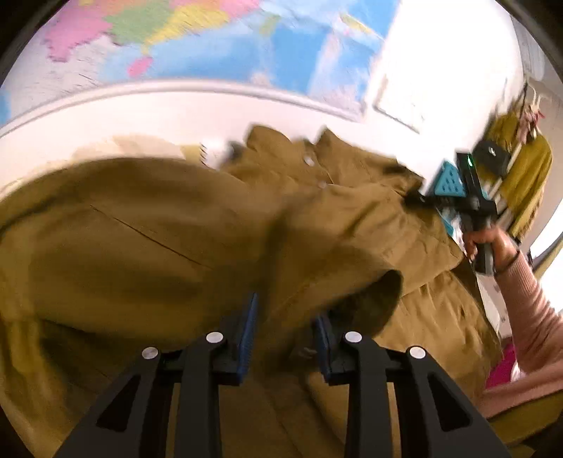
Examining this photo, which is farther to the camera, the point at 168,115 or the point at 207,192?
the point at 168,115

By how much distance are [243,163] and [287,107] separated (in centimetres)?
14.7

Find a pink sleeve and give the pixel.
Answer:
(528, 310)

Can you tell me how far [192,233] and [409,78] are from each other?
55.8 cm

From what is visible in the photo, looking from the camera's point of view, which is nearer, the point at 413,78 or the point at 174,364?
the point at 174,364

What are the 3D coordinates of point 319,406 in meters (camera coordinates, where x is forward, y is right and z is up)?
(0.119, 0.025, -0.122)

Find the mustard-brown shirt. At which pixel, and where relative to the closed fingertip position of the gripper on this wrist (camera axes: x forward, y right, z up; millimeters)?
(183,240), offset (0, -67, 34)

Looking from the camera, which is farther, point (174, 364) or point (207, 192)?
point (207, 192)

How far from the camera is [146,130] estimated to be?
23.5cm

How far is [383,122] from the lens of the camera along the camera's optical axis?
0.418 meters

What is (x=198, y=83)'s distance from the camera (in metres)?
0.224

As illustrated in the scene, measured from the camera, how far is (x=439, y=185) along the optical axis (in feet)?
2.400

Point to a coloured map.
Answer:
(218, 46)

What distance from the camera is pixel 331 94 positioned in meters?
0.323

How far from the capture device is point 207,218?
0.150 m

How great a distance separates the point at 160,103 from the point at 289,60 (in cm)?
20.3

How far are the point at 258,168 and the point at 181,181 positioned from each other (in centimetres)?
12.8

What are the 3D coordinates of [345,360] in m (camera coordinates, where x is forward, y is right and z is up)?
(0.068, 0.022, -0.045)

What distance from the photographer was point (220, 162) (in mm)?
320

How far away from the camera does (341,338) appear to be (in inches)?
2.96
